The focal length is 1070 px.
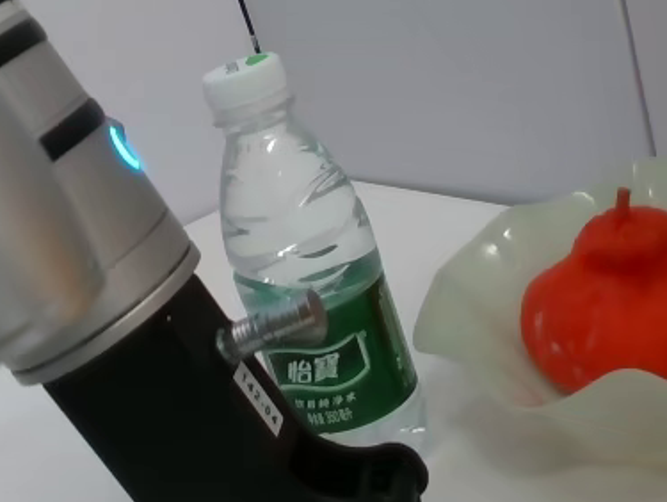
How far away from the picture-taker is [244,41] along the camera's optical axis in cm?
89.5

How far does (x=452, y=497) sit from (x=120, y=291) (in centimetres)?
23.5

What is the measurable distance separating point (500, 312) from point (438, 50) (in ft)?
0.867

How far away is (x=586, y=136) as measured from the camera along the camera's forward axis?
627mm

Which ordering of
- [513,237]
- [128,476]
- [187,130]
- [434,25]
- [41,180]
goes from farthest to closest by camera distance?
[187,130] → [434,25] → [513,237] → [128,476] → [41,180]

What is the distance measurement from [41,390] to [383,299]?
0.302 meters

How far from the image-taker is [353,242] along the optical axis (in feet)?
1.378

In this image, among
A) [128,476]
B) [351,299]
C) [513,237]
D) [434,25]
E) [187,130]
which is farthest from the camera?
[187,130]

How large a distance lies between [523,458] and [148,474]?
0.224 meters

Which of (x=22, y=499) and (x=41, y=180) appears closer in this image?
(x=41, y=180)

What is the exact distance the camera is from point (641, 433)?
14.87 inches

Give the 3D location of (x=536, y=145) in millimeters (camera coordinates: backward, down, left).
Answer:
(-667, -65, -124)

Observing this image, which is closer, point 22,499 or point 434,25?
point 22,499

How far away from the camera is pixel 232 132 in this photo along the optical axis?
1.360 ft

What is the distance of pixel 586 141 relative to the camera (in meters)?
0.629

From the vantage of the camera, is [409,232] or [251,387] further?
[409,232]

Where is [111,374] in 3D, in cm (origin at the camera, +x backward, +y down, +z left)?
(-23.7, 2.7, 4.9)

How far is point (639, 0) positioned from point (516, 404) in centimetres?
26.3

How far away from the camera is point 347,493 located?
0.257 meters

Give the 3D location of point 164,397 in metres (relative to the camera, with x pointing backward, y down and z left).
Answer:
(-0.241, 0.033, 0.038)

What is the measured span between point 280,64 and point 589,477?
195mm

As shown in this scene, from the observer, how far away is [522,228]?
1.709 ft

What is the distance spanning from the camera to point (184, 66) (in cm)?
87.3
